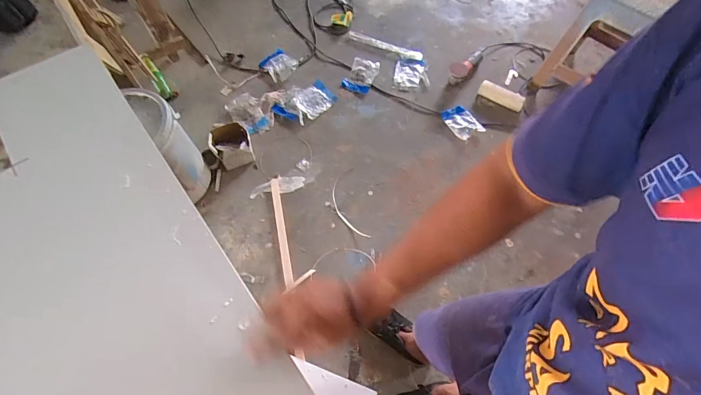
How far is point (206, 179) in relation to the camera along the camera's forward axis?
57.07 inches

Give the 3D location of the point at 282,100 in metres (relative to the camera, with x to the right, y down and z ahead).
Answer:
(-0.308, -0.437, 1.694)

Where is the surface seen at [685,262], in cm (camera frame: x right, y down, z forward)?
(15.8, 3.1, 17.8)

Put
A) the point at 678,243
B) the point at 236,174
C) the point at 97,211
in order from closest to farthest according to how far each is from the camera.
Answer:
the point at 678,243
the point at 97,211
the point at 236,174

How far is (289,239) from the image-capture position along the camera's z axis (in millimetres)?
1393

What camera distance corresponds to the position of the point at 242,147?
1.456 metres

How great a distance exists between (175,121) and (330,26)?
1.011 metres

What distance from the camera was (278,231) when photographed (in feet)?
4.623

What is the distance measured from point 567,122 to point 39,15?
99.2cm

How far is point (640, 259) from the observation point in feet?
0.665

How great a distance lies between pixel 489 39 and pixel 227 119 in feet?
4.527

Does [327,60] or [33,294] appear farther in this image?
[327,60]

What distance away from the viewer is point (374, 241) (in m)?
1.383

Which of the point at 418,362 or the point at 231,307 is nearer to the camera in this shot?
the point at 231,307

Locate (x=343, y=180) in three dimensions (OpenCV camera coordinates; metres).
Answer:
(-0.027, -0.070, 1.520)

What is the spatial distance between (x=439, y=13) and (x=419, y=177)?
3.448 feet

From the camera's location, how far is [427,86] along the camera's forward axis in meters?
1.718

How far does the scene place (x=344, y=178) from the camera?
5.001 feet

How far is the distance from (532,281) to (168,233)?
1203 millimetres

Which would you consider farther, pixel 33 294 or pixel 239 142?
pixel 239 142

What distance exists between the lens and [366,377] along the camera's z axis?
45.72 inches

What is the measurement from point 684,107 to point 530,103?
5.371 feet

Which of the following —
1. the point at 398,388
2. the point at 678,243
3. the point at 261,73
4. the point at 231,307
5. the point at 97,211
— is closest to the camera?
the point at 678,243
